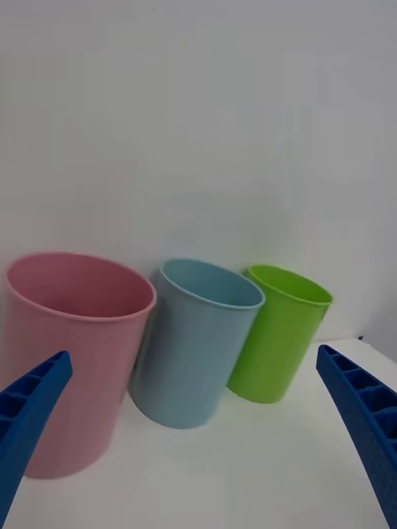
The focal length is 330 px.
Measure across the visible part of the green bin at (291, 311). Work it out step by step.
Physical size ≈ 26.5 cm
Opposite edges: (235, 392), (294, 273)
Size in pixels = sqrt((294 - 235)^2 + (392 - 273)^2) = 133 px
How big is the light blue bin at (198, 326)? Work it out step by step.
Physical size ≈ 26.4 cm
Opposite edges: (151, 419), (220, 268)
Size in pixels = sqrt((220 - 151)^2 + (419 - 268)^2) = 166 px
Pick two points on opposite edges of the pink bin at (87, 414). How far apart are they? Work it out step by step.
Physical size ≈ 26.3 cm
Opposite edges: (68, 473), (83, 256)
Size in pixels = sqrt((83 - 68)^2 + (473 - 256)^2) = 218 px
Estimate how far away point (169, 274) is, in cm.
52.0
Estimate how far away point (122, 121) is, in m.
0.409
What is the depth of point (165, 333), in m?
0.456
